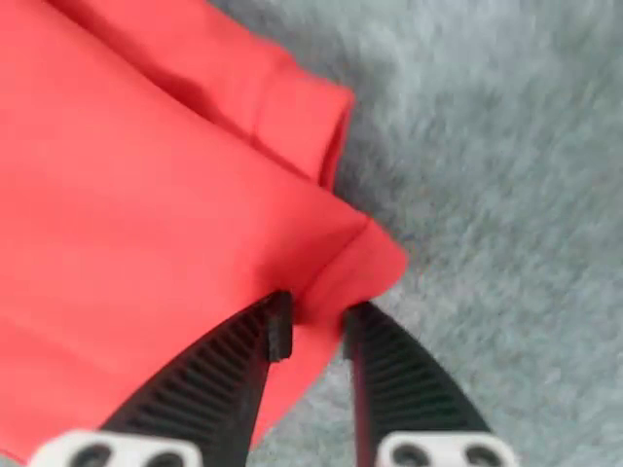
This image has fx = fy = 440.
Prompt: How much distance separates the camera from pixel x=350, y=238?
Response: 13.0 centimetres

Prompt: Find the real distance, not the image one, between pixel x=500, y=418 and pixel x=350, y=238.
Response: 10.1 centimetres

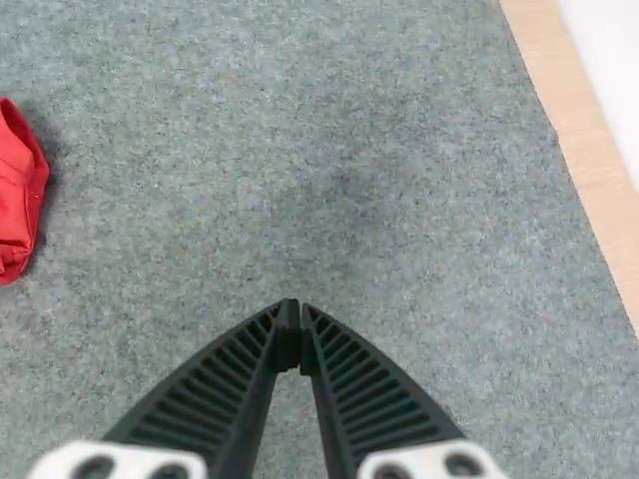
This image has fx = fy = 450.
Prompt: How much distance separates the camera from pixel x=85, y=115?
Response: 32.0 centimetres

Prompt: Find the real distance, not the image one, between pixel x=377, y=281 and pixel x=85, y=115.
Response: 24.3 centimetres

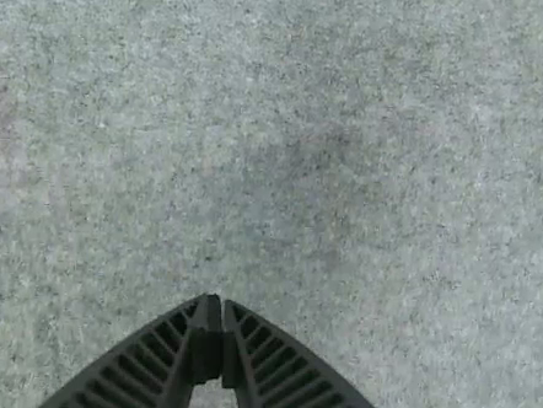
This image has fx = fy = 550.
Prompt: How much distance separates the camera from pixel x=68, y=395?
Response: 9.2 centimetres

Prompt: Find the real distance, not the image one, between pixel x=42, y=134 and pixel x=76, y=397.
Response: 23.1 centimetres

